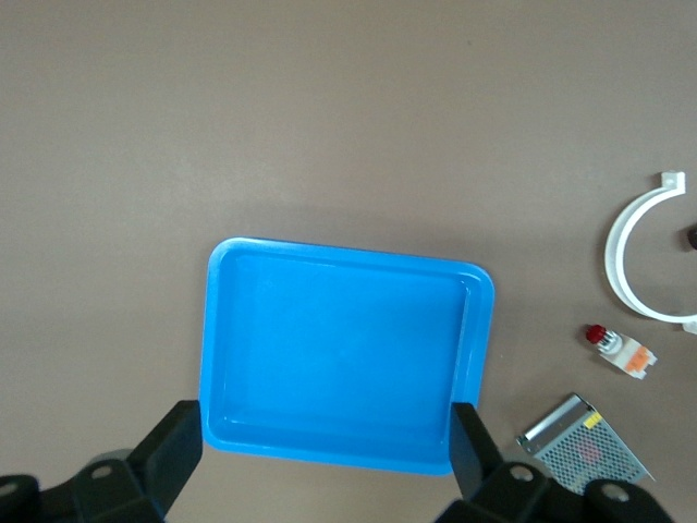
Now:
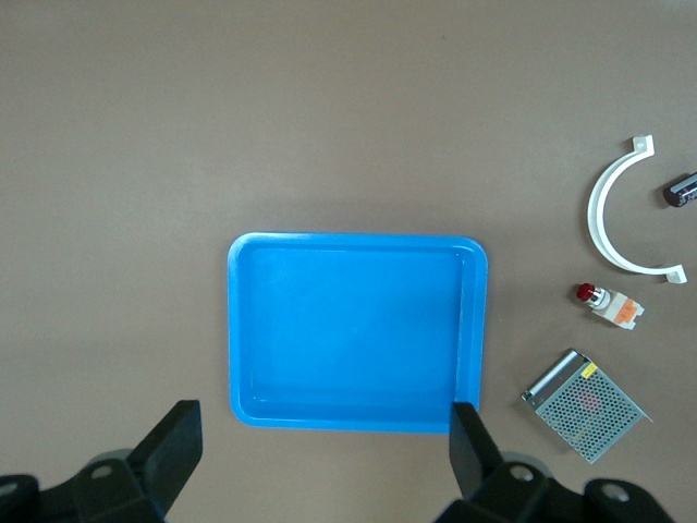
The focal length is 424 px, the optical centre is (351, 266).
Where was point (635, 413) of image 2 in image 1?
[637, 470]
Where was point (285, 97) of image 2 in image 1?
[289, 91]
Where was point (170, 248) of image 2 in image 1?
[146, 245]
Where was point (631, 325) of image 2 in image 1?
[641, 374]
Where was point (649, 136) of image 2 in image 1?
[681, 173]
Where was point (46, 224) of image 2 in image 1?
[7, 206]
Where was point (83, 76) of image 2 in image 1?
[64, 44]
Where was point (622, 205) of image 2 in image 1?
[643, 244]
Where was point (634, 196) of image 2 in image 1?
[657, 236]
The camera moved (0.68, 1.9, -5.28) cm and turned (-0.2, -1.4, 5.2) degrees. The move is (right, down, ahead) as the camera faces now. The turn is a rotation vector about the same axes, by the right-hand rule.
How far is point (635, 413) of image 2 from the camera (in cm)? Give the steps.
Same point in image 1: (637, 470)
Lens distortion: small
Without the rotation = (637, 470) rotated by (0.2, 1.4, -5.2) degrees = (670, 444)
Disparity in x = 670 - 635 = 35 px
Pixels from centre = 670 - 351 = 319 px
Depth = (focal length × move right - pixels from centre × move ahead) / disparity = (424 × 0.68 - 319 × (-5.28)) / 35 = (288.32 - (-1684.32)) / 35 = 1972.64 / 35 = 56.4 cm
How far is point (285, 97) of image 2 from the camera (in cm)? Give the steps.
Same point in image 1: (289, 91)
Lens distortion: small
Without the rotation = (289, 91) rotated by (0.2, 1.4, -5.2) degrees = (284, 96)
Disparity in x = 284 - 285 = -1 px, too small to triangulate
Depth by eye ≈ 55.1 cm
